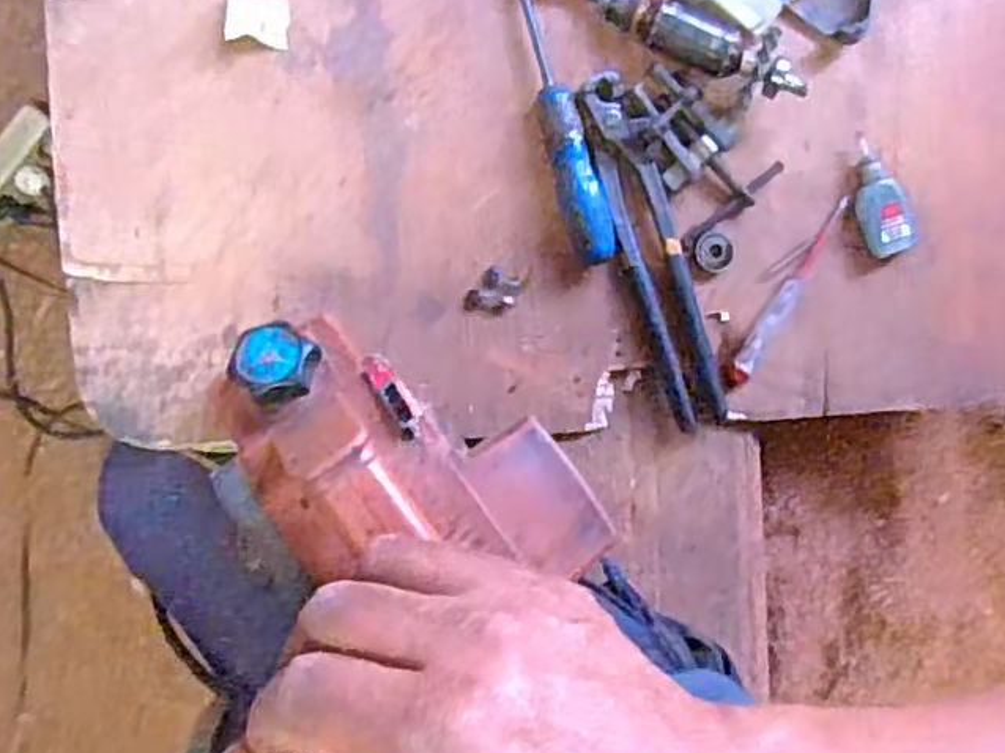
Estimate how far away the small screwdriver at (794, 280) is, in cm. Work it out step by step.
Edges: (848, 198), (729, 387)
True span across the view ≈ 14.4 cm
Span in the image = sqrt((848 - 729)^2 + (387 - 198)^2) = 223 px
Focal length ≈ 950 px
Distance from the camera = focal length * true span / span in the image = 950 * 14.4 / 223 = 61.3 cm
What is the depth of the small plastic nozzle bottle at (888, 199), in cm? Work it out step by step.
Edges: (859, 140), (896, 256)
True span across the view ≈ 8.0 cm
Span in the image = sqrt((896 - 859)^2 + (256 - 140)^2) = 122 px
Distance from the camera = focal length * true span / span in the image = 950 * 8.0 / 122 = 62.3 cm
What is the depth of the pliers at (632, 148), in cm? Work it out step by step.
Edges: (610, 74), (725, 421)
True span across the view ≈ 22.4 cm
Span in the image = sqrt((725 - 610)^2 + (421 - 74)^2) = 366 px
Distance from the camera = focal length * true span / span in the image = 950 * 22.4 / 366 = 58.1 cm
